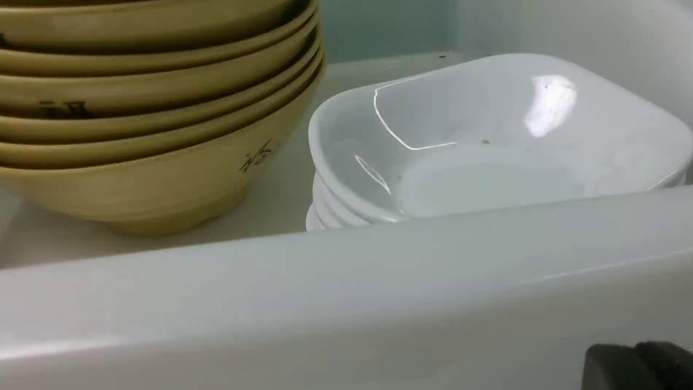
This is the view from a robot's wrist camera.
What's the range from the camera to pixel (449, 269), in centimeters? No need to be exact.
It's roughly 13 cm from the lens.
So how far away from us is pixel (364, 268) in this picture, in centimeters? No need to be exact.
Looks like 13 cm.
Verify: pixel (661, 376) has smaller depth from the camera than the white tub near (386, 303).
Yes.
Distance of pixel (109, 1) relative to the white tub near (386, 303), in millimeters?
~213 mm
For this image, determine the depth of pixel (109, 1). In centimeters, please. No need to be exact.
Maybe 28 cm.
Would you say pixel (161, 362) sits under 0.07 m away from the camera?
No.
